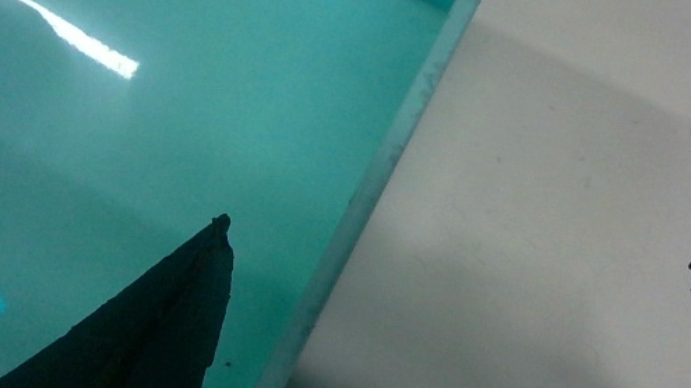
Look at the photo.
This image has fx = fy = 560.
the box @ (432,81) above/below tool axis (wrist cam): up: 2.9 centimetres
the box @ (432,81) approach-axis distance ahead of gripper: 0.7 centimetres
